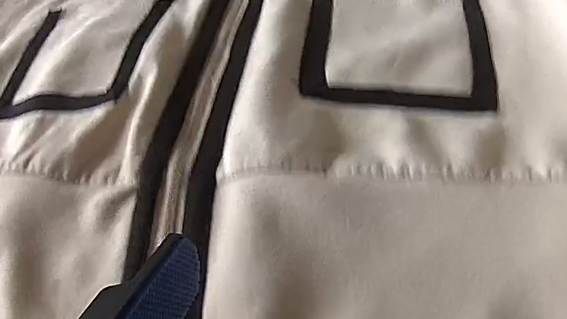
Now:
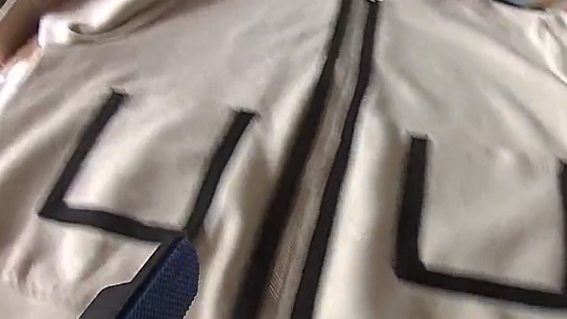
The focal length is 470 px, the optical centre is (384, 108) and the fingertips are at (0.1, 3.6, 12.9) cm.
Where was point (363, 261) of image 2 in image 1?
[267, 85]
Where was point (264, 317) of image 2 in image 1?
[179, 146]
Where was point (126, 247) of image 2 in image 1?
[62, 117]
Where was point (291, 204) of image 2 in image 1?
[206, 58]
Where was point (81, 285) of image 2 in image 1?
[22, 153]
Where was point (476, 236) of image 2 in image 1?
[378, 55]
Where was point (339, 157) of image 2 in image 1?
[247, 16]
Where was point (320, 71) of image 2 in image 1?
out of view
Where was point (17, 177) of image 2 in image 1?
out of view
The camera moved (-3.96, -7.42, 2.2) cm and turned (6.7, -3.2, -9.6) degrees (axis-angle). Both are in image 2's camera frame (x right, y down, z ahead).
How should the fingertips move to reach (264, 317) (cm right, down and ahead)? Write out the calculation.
In image 1: (179, 146)
Lens distortion: too large to triangulate
Depth by eye ≈ 21.1 cm
Right of the camera ≈ -5.9 cm
Down from the camera ≈ 10.3 cm
Offset = (right, down, depth) - fingertips = (-5.9, 10.3, 21.1) - (0.1, 3.6, 12.9) = (-6.0, 6.7, 8.2) cm
Would the fingertips close on that exact spot? no
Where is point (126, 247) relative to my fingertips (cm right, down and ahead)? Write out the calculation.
In image 1: (62, 117)
Lens distortion: too large to triangulate
Depth by eye ≈ 22.1 cm
Right of the camera ≈ -14.1 cm
Down from the camera ≈ 7.6 cm
Offset = (right, down, depth) - fingertips = (-14.1, 7.6, 22.1) - (0.1, 3.6, 12.9) = (-14.2, 4.0, 9.2) cm
Would the fingertips close on that exact spot? no
